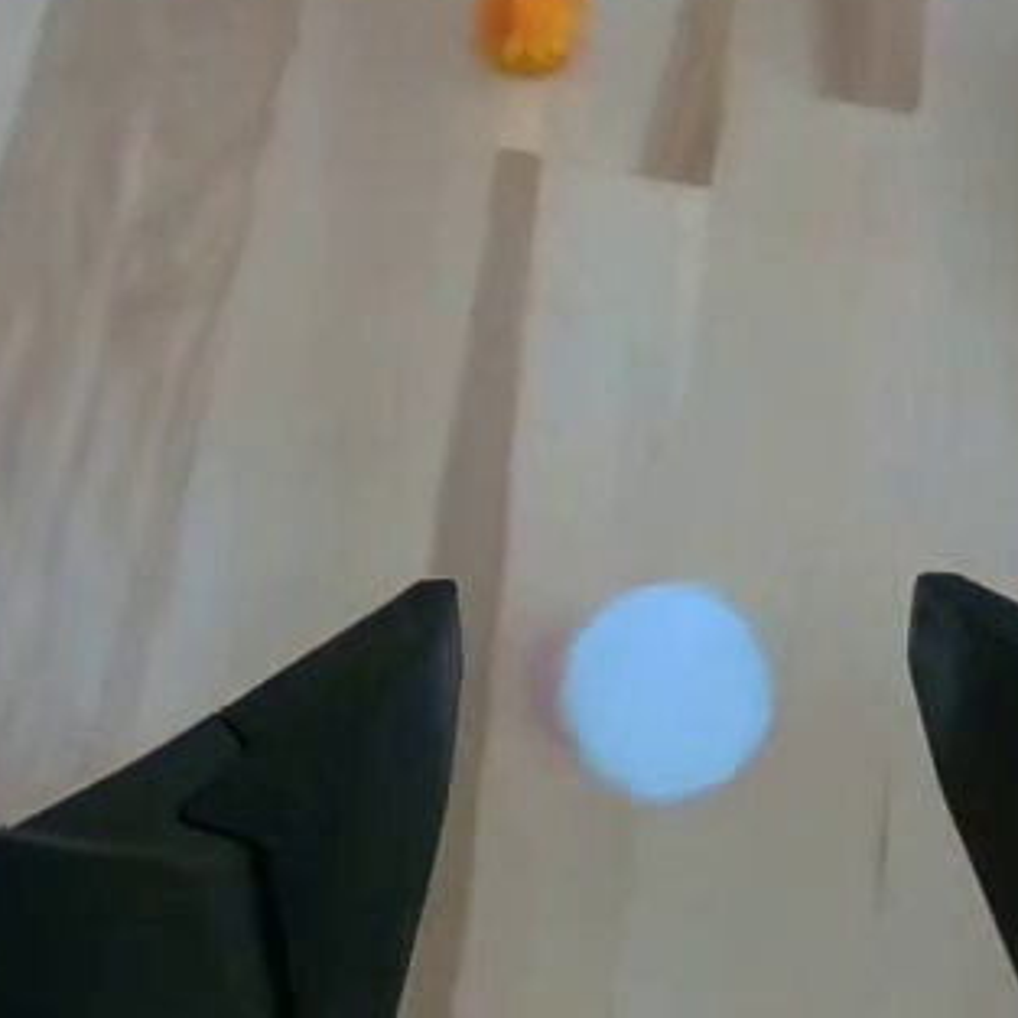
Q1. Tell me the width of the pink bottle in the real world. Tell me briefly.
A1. roughly 1.1 inches

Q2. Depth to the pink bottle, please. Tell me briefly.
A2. 5.1 inches or so.

